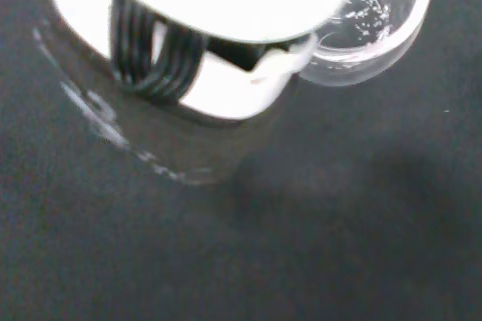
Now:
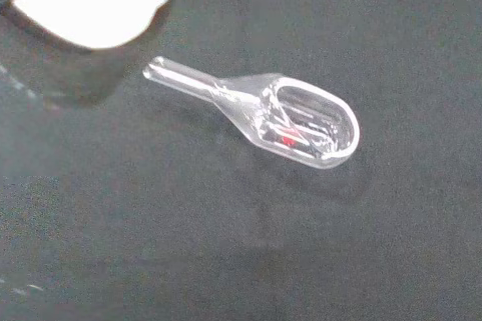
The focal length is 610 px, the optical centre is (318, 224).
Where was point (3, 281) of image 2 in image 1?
out of view
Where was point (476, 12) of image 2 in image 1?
out of view
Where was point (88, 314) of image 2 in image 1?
out of view
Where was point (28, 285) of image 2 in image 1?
out of view
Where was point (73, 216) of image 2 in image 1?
out of view
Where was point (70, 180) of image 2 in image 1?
out of view
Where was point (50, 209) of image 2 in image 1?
out of view
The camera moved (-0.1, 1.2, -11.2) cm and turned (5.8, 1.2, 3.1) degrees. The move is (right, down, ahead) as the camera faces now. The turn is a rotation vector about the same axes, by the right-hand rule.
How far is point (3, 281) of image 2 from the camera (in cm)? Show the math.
Same point in image 1: out of view, so can't triangulate
Depth by eye ≈ 26.0 cm
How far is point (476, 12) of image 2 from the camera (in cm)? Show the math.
Same point in image 1: out of view, so can't triangulate
Depth by eye ≈ 38.0 cm
